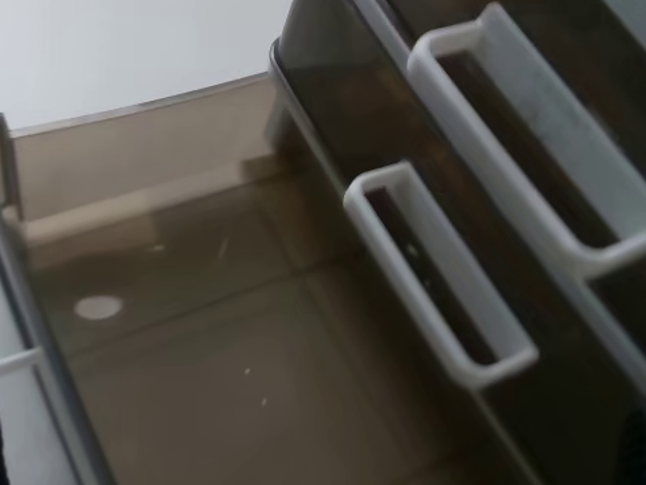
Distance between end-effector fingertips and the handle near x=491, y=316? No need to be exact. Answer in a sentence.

The gap between the jaw tips and the handle near x=491, y=316 is about 22 centimeters.

